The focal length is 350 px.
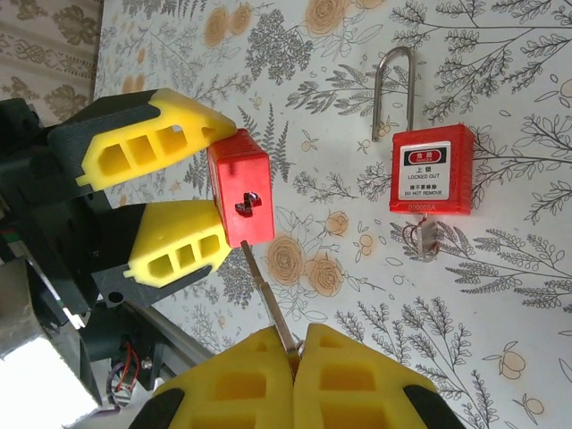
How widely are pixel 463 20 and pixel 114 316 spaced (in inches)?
18.42

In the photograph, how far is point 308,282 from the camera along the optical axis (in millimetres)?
260

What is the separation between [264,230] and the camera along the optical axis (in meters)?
0.146

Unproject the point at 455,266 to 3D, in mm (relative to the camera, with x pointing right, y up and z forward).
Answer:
(92, -29, 191)

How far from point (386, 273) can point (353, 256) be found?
0.026 metres

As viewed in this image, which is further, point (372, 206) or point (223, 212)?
point (372, 206)

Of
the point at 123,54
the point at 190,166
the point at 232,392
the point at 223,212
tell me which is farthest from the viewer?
the point at 123,54

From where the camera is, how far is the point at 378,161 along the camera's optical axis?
22.5cm

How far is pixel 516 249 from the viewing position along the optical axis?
172mm

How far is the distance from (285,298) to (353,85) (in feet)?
0.543

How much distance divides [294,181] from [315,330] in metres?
0.194

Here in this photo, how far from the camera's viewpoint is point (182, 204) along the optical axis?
0.186 metres

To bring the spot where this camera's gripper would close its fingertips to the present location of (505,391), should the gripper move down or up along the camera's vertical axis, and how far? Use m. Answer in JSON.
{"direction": "down", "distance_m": 0.053}

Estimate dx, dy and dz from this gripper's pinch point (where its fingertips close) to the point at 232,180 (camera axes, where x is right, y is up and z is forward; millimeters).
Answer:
(-22, 48, 39)

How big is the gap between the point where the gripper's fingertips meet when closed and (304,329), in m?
0.175

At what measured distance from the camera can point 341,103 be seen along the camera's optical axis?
246mm

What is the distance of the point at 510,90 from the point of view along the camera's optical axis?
17.6cm

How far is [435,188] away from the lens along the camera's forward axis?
0.179m

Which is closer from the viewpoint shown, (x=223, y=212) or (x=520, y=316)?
(x=223, y=212)

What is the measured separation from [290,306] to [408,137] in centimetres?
15.3

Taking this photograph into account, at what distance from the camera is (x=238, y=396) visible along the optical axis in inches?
2.80

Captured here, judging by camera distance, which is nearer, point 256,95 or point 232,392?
point 232,392

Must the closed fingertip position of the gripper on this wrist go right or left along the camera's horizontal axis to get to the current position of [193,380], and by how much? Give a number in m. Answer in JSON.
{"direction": "left", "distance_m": 0.019}

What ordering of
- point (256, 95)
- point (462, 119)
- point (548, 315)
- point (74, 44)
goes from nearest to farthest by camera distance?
point (548, 315), point (462, 119), point (256, 95), point (74, 44)

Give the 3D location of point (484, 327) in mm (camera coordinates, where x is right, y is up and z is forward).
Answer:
(102, -59, 179)

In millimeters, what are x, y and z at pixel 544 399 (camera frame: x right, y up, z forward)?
(120, -87, 161)

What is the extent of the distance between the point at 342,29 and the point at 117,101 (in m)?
0.174
